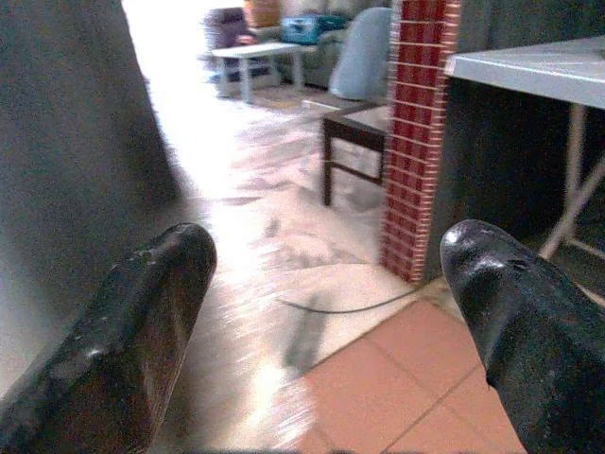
The picture puts the surface at (423, 73) at a depth of 92.5 centimeters.
The z-distance from the camera to the surface at (566, 316) is 6.2 centimeters.
The distance between the lens and the surface at (556, 349) is 6.1 centimeters.
The vector from the surface at (101, 311) to the surface at (422, 187) has a length of 104.6 centimeters.
Between the surface at (181, 323) and the surface at (422, 187), the one that lies farther from the camera is the surface at (422, 187).
From where the picture was taken, the surface at (101, 311) is about 6.2 centimeters away.
From the look of it, the surface at (109, 302) is 6.4 centimeters from the camera.
